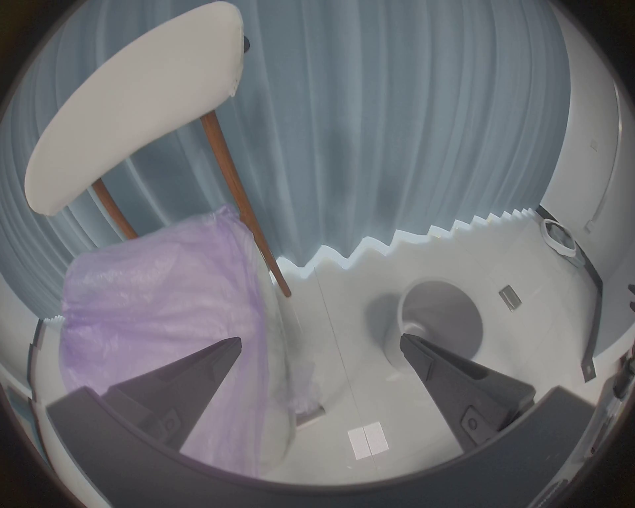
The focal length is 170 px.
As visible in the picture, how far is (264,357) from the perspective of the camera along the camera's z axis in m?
0.119

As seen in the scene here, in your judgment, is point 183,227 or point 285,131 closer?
point 183,227

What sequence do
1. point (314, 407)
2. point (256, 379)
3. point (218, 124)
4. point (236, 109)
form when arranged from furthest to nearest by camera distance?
point (314, 407), point (236, 109), point (218, 124), point (256, 379)

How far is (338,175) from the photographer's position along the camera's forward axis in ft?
1.655

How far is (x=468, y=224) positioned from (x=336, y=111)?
0.993 m

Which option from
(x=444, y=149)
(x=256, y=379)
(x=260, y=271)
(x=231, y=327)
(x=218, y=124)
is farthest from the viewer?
(x=444, y=149)

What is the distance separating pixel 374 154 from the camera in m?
0.532

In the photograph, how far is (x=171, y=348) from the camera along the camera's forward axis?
0.109 m

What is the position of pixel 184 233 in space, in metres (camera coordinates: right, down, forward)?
(-0.190, -0.029, 0.207)

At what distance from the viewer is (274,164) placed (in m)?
0.411

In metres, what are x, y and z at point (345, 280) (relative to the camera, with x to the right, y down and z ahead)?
(0.117, 0.107, 0.697)

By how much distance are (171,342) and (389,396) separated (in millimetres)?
564

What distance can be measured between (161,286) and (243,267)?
94 millimetres

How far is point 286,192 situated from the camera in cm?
47.1

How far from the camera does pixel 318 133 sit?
1.464 ft

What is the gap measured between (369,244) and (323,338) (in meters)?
0.496

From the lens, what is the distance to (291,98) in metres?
0.327

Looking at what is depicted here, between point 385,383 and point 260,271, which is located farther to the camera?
point 385,383

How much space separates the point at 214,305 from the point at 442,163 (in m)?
0.806

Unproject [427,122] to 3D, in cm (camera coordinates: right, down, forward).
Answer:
(39.5, -47.4, 45.2)

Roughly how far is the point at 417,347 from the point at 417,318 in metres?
0.561

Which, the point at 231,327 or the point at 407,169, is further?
the point at 407,169

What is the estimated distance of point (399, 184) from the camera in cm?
56.1
